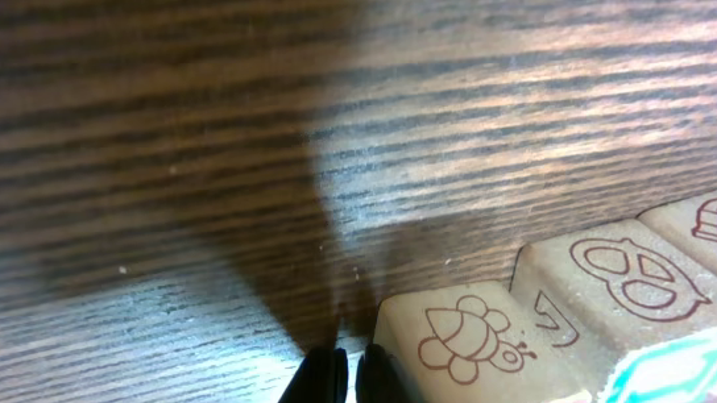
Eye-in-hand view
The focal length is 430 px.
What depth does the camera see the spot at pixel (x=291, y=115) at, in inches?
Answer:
Approx. 2.5 inches
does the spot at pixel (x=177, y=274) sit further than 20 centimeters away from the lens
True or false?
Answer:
False
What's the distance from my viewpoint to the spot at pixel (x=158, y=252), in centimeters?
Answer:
Approx. 6.9 centimeters
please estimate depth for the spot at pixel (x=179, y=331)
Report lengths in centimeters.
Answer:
Approx. 8.0 centimeters
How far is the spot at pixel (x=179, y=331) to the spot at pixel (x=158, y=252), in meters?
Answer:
Approx. 0.020 meters
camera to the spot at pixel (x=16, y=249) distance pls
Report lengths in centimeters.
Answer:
Approx. 6.1 centimeters
